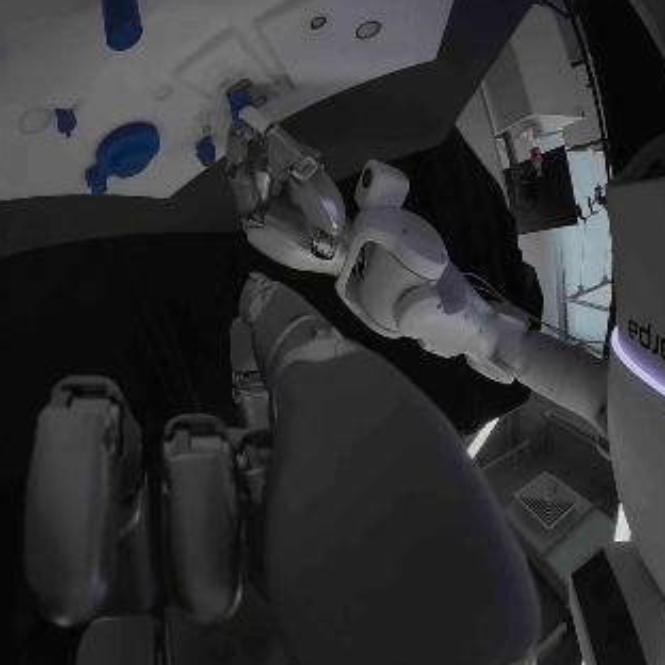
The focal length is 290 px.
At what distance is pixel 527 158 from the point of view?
1352 millimetres

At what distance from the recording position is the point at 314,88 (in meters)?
0.278

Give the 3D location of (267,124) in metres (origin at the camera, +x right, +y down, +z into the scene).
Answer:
(-0.053, -0.147, 0.227)

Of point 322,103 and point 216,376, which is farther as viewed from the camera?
point 216,376

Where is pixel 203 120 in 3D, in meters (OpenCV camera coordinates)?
(-0.123, -0.177, 0.249)

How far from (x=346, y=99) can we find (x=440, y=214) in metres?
1.077

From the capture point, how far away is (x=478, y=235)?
1.304 meters

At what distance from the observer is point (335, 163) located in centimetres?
58.5

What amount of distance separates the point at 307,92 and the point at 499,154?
155.1 centimetres

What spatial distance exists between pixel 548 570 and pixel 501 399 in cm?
139.4

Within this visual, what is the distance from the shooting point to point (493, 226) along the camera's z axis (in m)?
1.313

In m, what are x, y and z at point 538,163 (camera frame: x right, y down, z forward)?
(1.085, -0.764, 1.255)

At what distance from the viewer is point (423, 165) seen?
1.256m

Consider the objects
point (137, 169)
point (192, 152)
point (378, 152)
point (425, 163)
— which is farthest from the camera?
point (425, 163)

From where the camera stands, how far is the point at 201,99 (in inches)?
8.55

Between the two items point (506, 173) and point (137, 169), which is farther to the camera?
point (506, 173)

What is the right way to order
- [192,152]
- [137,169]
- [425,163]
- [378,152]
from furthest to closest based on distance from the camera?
[425,163], [378,152], [192,152], [137,169]

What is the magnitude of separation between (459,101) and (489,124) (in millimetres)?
1291

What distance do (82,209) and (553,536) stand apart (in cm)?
300.0

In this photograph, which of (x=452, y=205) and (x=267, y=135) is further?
(x=452, y=205)

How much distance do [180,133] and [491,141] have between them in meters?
1.646

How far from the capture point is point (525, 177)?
135.4 centimetres

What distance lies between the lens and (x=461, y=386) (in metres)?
1.389
